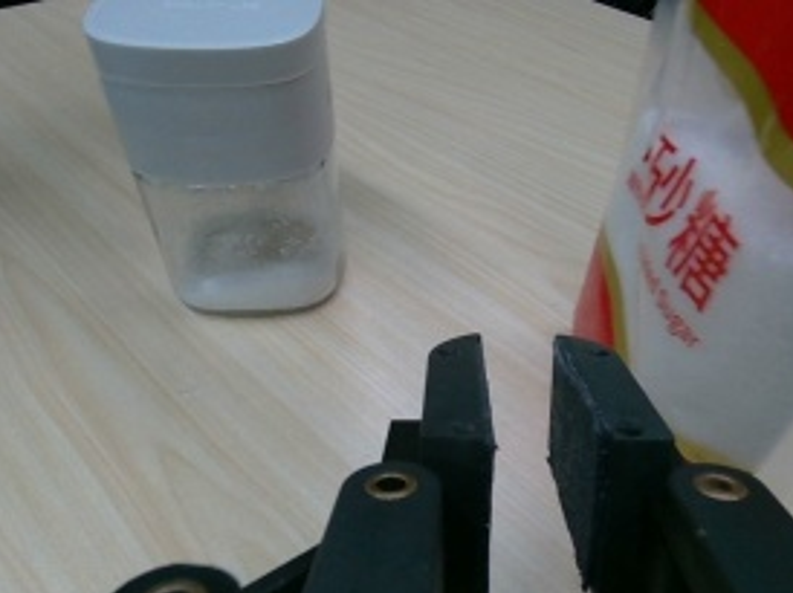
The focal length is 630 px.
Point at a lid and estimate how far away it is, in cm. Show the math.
Location: (166, 41)
Edge pixels: (94, 43), (319, 43)
Apparent size = 319 - 94 = 225 px
Physical size ≈ 6.7 cm
Distance = focal length · physical size / apparent size = 630 · 6.7 / 225 = 18.8 cm
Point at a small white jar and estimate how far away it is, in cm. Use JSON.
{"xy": [209, 65], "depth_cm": 19.6}
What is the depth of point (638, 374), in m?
0.172
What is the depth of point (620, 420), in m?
0.079
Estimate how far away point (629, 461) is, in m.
0.075
